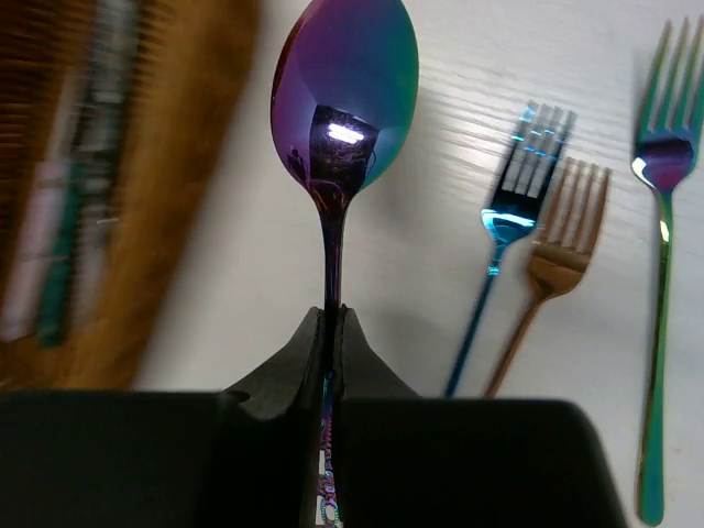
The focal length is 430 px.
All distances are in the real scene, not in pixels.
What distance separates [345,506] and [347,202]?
10.0 centimetres

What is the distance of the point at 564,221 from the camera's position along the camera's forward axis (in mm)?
183

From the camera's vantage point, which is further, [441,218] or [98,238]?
[98,238]

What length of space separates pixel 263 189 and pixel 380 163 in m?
0.12

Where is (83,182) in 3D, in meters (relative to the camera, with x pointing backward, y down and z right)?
(-0.236, -0.049, -0.149)

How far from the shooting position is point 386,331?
0.22m

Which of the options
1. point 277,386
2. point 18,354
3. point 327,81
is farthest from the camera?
point 18,354

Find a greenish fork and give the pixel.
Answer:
(664, 230)

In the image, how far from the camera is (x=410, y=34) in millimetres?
125

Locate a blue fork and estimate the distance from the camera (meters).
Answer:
(516,210), 0.190 meters

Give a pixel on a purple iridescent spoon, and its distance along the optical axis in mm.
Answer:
(343, 88), 115 mm

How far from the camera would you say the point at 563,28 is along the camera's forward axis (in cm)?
17.8

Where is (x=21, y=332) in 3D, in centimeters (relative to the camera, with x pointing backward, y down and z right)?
(-26.6, 3.9, -20.6)

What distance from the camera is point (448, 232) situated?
20.3cm

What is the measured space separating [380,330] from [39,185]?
8.36 inches

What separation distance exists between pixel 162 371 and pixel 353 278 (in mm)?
135

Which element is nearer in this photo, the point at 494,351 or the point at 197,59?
the point at 197,59

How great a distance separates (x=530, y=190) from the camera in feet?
0.62

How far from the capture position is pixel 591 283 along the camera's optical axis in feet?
0.62

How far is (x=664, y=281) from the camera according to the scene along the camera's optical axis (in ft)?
0.59

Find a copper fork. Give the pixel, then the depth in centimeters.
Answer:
(559,248), 18.2 centimeters
